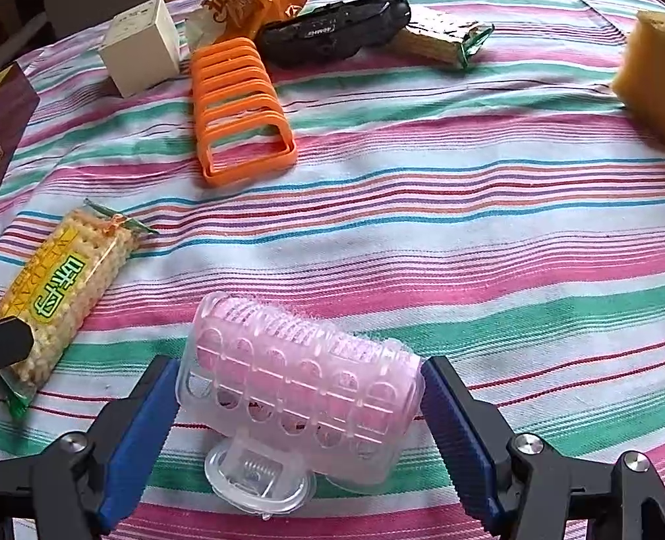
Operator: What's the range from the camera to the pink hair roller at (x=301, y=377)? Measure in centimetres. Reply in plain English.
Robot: Looking through the camera, the pink hair roller at (x=301, y=377) is about 9.9 cm away.
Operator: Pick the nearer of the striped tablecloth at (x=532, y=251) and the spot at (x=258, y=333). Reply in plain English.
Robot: Comparing the striped tablecloth at (x=532, y=251) with the spot at (x=258, y=333), the nearer to the camera is the spot at (x=258, y=333).
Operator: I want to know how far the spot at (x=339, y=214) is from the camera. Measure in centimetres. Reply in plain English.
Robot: From the lens, the spot at (x=339, y=214) is about 17.3 cm away.
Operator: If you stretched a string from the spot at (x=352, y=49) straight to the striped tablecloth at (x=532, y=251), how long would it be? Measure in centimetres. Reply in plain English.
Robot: The spot at (x=352, y=49) and the striped tablecloth at (x=532, y=251) are 17.2 cm apart.
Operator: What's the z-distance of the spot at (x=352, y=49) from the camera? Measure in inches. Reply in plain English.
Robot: Along the camera's viewing axis, the spot at (x=352, y=49) is 9.2 in out.
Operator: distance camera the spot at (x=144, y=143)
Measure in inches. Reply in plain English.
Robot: In camera coordinates, the spot at (x=144, y=143) has a depth of 8.6 in.
